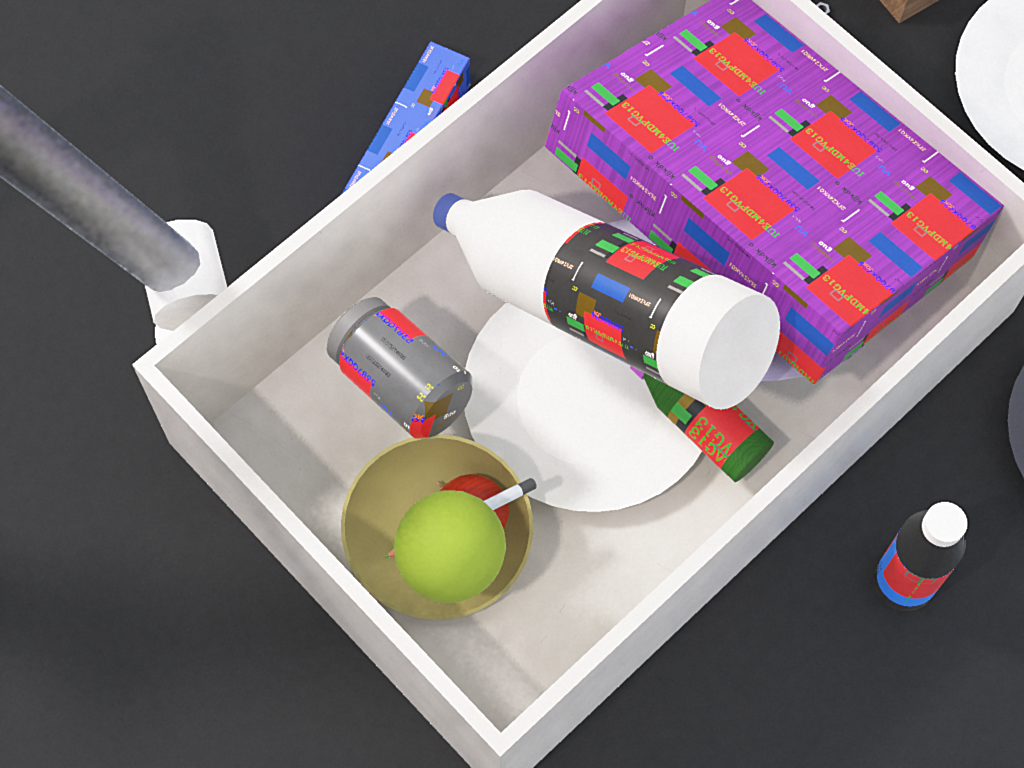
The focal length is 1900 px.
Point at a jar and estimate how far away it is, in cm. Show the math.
Position in the image: (400, 367)
Endpoints: (341, 316), (456, 418)
Span in the image = √((456 - 341)² + (418 - 316)²) = 154 px
Real span ≈ 11.8 cm
Distance = focal length · real span / span in the image = 1900 · 11.8 / 154 = 145.6 cm
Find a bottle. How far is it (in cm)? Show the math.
Position in the image: (921, 557)
Endpoints: (895, 537), (949, 573)
Span in the image = √((949 - 895)² + (573 - 537)²) = 65 px
Real span ≈ 4.7 cm
Distance = focal length · real span / span in the image = 1900 · 4.7 / 65 = 137.4 cm
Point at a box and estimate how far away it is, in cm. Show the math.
Position in the image: (772, 176)
Endpoints: (630, 48), (916, 302)
Span in the image = √((916 - 630)² + (302 - 48)²) = 383 px
Real span ≈ 30.2 cm
Distance = focal length · real span / span in the image = 1900 · 30.2 / 383 = 149.8 cm
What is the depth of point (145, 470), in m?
1.564
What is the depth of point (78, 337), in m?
1.608
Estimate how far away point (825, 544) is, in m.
1.543
